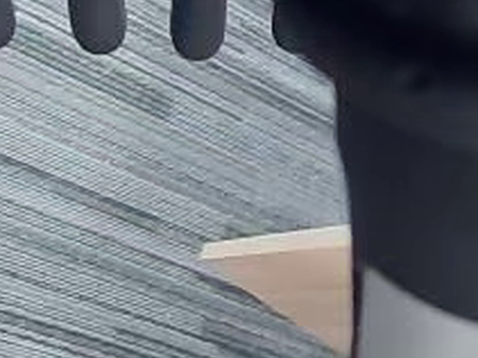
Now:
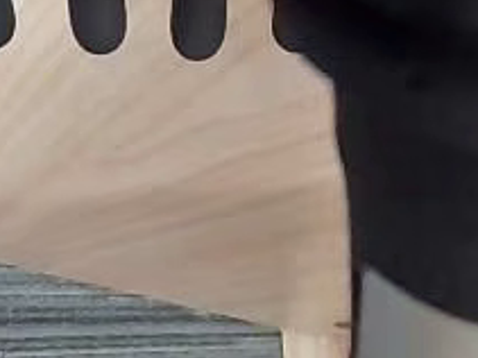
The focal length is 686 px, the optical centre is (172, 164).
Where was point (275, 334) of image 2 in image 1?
out of view
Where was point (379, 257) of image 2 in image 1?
on the gripper
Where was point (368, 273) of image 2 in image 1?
on the gripper
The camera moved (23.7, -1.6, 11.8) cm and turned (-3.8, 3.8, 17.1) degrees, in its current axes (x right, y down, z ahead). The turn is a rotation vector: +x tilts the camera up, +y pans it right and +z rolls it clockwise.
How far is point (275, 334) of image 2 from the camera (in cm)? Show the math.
Same point in image 1: out of view, so can't triangulate
Estimated depth ≈ 77.2 cm
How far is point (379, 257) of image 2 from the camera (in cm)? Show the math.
Same point in image 1: it moves with the camera, so can't triangulate
Estimated depth ≈ 5.6 cm
